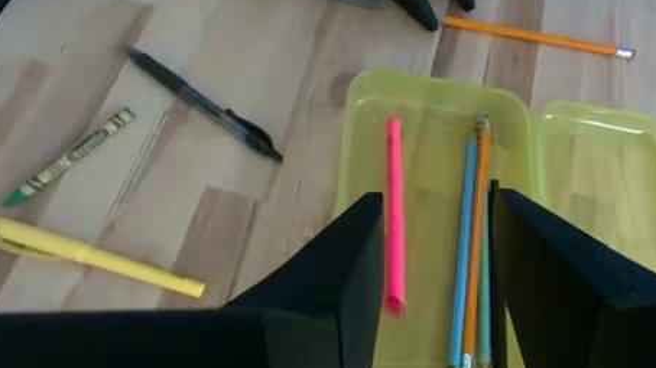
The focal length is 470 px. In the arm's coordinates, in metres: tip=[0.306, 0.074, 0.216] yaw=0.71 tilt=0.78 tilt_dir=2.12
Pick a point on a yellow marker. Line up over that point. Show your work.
Yellow marker: at (16, 237)
Spot straight below the gripper: (356, 286)
Error right in the image ≈ -0.207 m
Error up in the image ≈ 0.023 m
Image right, in the arm's axes = (cos(yaw), sin(yaw)) = (cos(0.71), sin(0.71)) = (0.758, 0.652)
Image up, in the arm's axes = (-sin(yaw), cos(yaw)) = (-0.652, 0.758)
Move = error right * image right + error up * image up = -0.207 * (0.758, 0.652) + 0.023 * (-0.652, 0.758) = (-0.172, -0.118) m
Target = tip + move = (0.306, 0.074) + (-0.172, -0.118) = (0.134, -0.044) m
Distance to move = sqrt((-0.172)^2 + (-0.118)^2) = 0.209 m
Lined up before moving (within 0.02 m)? 0.209 >= 0.02, so no
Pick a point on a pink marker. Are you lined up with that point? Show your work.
Pink marker: at (395, 163)
Spot straight below the gripper: (356, 286)
Error right in the image ≈ 0.024 m
Error up in the image ≈ 0.083 m
Image right, in the arm's axes = (cos(yaw), sin(yaw)) = (cos(0.71), sin(0.71)) = (0.758, 0.652)
Image up, in the arm's axes = (-sin(yaw), cos(yaw)) = (-0.652, 0.758)
Move = error right * image right + error up * image up = 0.024 * (0.758, 0.652) + 0.083 * (-0.652, 0.758) = (-0.036, 0.079) m
Target = tip + move = (0.306, 0.074) + (-0.036, 0.079) = (0.270, 0.153) m
Distance to move = sqrt((-0.036)^2 + 0.079^2) = 0.087 m
Lined up (within 0.02 m)? 0.087 >= 0.02, so no
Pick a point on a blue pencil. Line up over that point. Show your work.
Blue pencil: at (473, 142)
Spot straight below the gripper: (356, 286)
Error right in the image ≈ 0.086 m
Error up in the image ≈ 0.107 m
Image right, in the arm's axes = (cos(yaw), sin(yaw)) = (cos(0.71), sin(0.71)) = (0.758, 0.652)
Image up, in the arm's axes = (-sin(yaw), cos(yaw)) = (-0.652, 0.758)
Move = error right * image right + error up * image up = 0.086 * (0.758, 0.652) + 0.107 * (-0.652, 0.758) = (-0.005, 0.137) m
Target = tip + move = (0.306, 0.074) + (-0.005, 0.137) = (0.301, 0.211) m
Distance to move = sqrt((-0.005)^2 + 0.137^2) = 0.137 m
Lined up before moving (within 0.02 m)? 0.137 >= 0.02, so no
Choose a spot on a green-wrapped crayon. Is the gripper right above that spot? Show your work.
Green-wrapped crayon: at (122, 119)
Spot straight below the gripper: (356, 286)
Error right in the image ≈ -0.166 m
Error up in the image ≈ 0.106 m
Image right, in the arm's axes = (cos(yaw), sin(yaw)) = (cos(0.71), sin(0.71)) = (0.758, 0.652)
Image up, in the arm's axes = (-sin(yaw), cos(yaw)) = (-0.652, 0.758)
Move = error right * image right + error up * image up = -0.166 * (0.758, 0.652) + 0.106 * (-0.652, 0.758) = (-0.195, -0.028) m
Target = tip + move = (0.306, 0.074) + (-0.195, -0.028) = (0.111, 0.046) m
Distance to move = sqrt((-0.195)^2 + (-0.028)^2) = 0.197 m
Lined up (within 0.02 m)? 0.197 >= 0.02, so no
